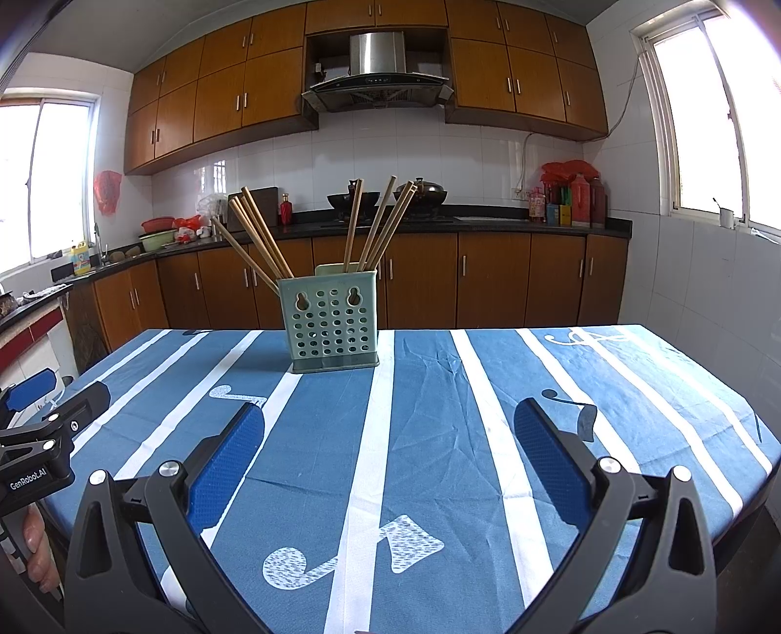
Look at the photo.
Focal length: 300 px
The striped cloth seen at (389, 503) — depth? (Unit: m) 0.219 metres from the camera.
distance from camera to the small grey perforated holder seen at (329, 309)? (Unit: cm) 40.0 centimetres, roughly.
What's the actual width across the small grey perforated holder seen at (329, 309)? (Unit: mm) 127 millimetres wide.
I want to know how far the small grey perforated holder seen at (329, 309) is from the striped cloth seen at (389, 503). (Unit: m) Somewhere around 0.258 metres.
